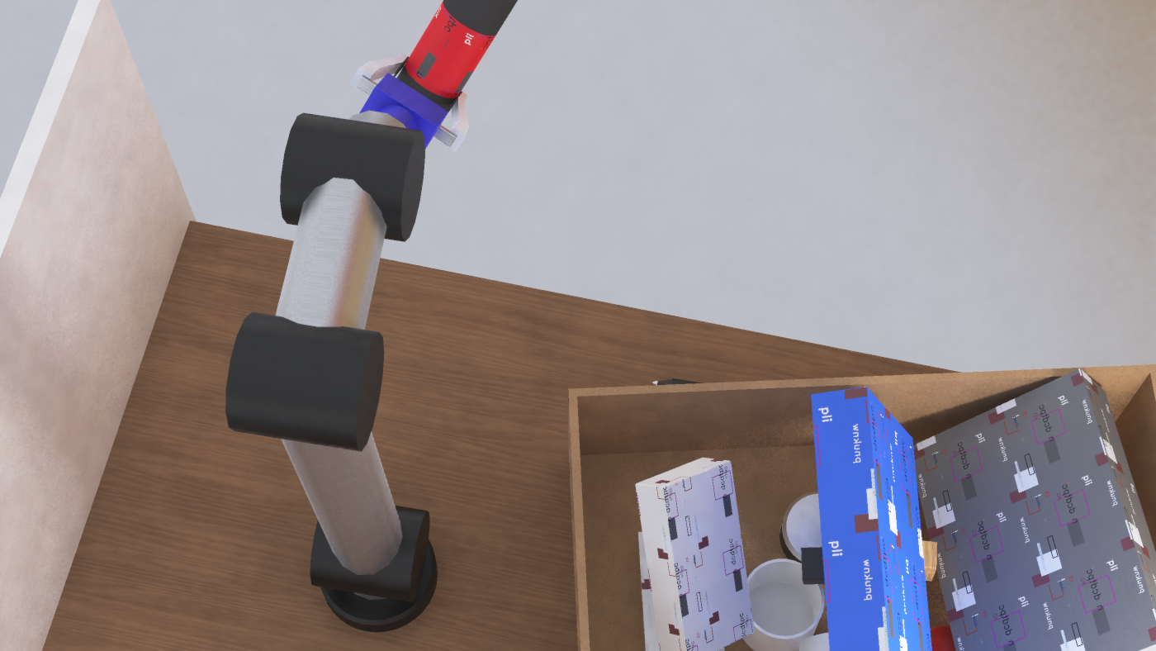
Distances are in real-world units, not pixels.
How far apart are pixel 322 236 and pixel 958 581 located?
764 millimetres

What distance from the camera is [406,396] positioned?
81.60 inches

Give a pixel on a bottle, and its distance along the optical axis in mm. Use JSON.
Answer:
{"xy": [453, 47], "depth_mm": 1779}

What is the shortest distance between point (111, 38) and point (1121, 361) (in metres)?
1.710

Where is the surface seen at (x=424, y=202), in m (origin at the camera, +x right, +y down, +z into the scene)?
(-0.245, -0.196, 2.995)

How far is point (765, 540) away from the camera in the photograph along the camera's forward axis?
200.0 centimetres

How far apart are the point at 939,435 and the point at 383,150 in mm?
730

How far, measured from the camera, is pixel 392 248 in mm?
2960

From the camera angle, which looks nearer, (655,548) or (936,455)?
(655,548)

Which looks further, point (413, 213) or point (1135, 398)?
point (1135, 398)

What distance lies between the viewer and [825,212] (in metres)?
2.989

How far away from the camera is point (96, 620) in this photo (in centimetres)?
196.5

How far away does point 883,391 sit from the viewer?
75.36 inches

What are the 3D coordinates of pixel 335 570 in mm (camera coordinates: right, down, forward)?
(-241, 243, 1860)

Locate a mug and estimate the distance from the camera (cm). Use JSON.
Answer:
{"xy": [782, 606], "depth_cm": 195.4}

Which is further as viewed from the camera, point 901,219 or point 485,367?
point 901,219

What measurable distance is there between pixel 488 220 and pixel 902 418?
3.738 ft

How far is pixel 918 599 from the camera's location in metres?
1.795

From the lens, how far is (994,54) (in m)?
3.116
